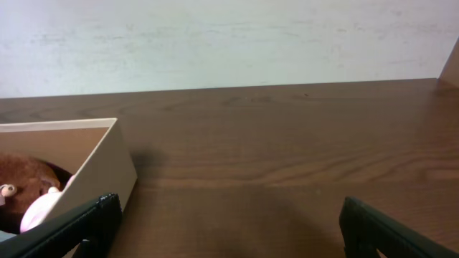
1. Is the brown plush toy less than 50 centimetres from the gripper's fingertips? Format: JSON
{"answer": true}
